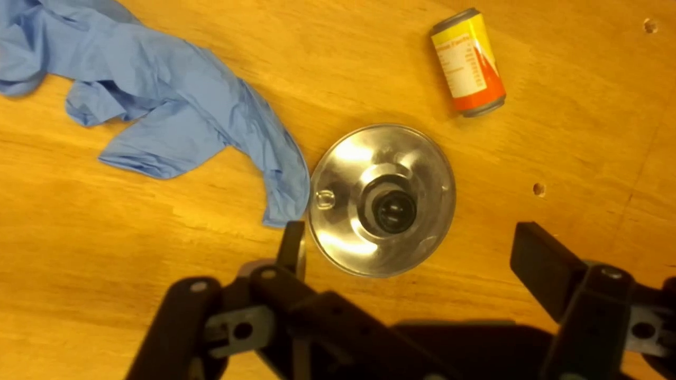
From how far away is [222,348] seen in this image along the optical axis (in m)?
0.110

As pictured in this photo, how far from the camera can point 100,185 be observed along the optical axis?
0.205 m

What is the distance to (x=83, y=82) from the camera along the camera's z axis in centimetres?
18.6

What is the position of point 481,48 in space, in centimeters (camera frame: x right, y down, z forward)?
(7.7, -7.6, 20.9)

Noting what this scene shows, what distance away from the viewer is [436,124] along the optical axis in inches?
9.55

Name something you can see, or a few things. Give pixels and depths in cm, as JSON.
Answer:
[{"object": "crumpled blue glove", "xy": [195, 95], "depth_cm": 19.5}]

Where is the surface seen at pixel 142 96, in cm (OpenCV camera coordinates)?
(-9.4, -4.5, 18.7)

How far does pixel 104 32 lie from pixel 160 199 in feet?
0.280

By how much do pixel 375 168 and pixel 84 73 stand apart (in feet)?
0.500

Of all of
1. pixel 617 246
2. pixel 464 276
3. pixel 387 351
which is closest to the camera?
pixel 387 351

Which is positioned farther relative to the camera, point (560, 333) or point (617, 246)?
point (617, 246)

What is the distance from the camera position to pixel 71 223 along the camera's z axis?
0.674 ft

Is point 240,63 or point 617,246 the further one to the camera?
point 617,246

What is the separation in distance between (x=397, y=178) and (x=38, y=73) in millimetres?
186

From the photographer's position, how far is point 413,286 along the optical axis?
26.0 cm

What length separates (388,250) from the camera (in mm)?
237

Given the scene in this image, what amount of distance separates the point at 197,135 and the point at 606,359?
19.5 cm

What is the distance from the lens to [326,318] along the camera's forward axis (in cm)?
8.8
